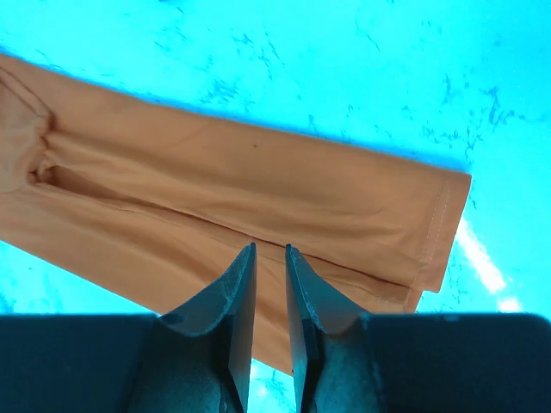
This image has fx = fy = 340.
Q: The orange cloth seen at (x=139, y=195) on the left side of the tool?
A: Yes
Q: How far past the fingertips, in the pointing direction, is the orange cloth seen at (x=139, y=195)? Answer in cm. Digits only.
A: 14.2
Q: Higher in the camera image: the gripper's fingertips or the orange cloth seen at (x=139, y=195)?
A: The orange cloth seen at (x=139, y=195)
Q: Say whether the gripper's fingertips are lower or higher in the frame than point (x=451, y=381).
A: Higher
